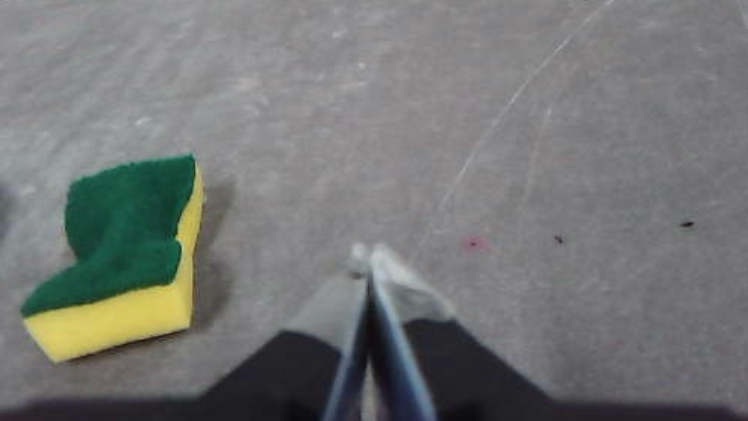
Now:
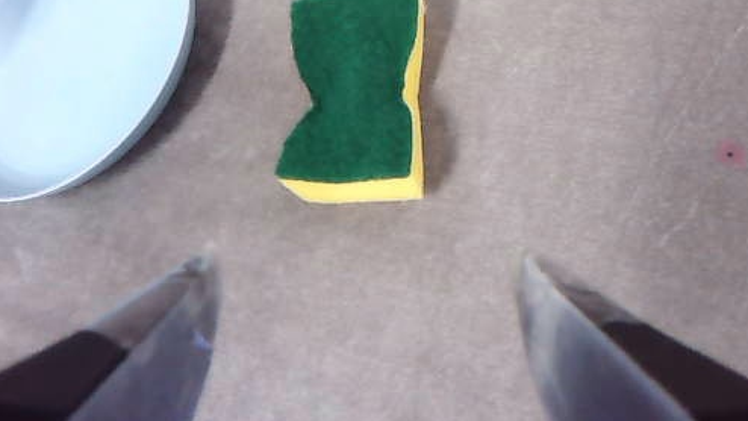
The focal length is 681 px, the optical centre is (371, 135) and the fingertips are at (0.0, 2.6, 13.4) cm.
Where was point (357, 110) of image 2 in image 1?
[124, 240]
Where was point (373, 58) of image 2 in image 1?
[147, 205]
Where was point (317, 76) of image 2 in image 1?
[86, 233]
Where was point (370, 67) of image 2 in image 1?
[142, 211]
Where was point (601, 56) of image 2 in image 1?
[360, 202]
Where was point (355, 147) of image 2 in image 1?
[116, 265]
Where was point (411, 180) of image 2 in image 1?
[175, 290]
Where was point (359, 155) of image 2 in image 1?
[120, 268]
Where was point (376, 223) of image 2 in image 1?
[135, 373]
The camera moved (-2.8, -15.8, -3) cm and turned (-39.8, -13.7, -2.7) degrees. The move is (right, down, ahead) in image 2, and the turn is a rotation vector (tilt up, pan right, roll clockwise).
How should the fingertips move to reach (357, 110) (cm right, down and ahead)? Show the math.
Match in image 1: (124, 240)
Lens distortion: small
With the camera's turn undone = (124, 240) rotated by (39.8, 13.7, 2.7) degrees = (287, -278)
Shift in y = -278 - 110 = -388 px
Pixels from centre = -278 - 135 = -413 px
Depth = (focal length × move down - pixels from centre × move ahead) / shift = (681 × (-15.8) - (-413) × (-3)) / (-388) = (-10759.8 - 1239) / (-388) = -11998.8 / (-388) = 30.9 cm
Right of the camera = (x - centre x) × depth / focal length = (357 - 371) × 30.9 / 681 = -0.6 cm
Down from the camera = (y - centre y) × depth / focal length = (110 - 135) × 30.9 / 681 = -1.1 cm
Offset = (right, down, depth) - fingertips = (-0.6, -1.1, 30.9) - (0.0, 2.6, 13.4) = (-0.6, -3.7, 17.5) cm
Between the fingers? no
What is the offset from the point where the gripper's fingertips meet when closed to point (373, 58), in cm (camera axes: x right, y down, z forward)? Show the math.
Match in image 1: (147, 205)
Lens distortion: small
With the camera's turn undone = (147, 205) rotated by (39.8, 13.7, 2.7) degrees = (307, -324)
Shift in y = -324 - 58 = -382 px
Pixels from centre = -324 - 135 = -459 px
Depth = (focal length × move down - pixels from centre × move ahead) / shift = (681 × (-15.8) - (-459) × (-3)) / (-382) = (-10759.8 - 1377) / (-382) = -12136.8 / (-382) = 31.8 cm
Right of the camera = (x - centre x) × depth / focal length = (373 - 371) × 31.8 / 681 = 0.1 cm
Down from the camera = (y - centre y) × depth / focal length = (58 - 135) × 31.8 / 681 = -3.6 cm
Offset = (right, down, depth) - fingertips = (0.1, -3.6, 31.8) - (0.0, 2.6, 13.4) = (0.1, -6.2, 18.4) cm
Between the fingers? no
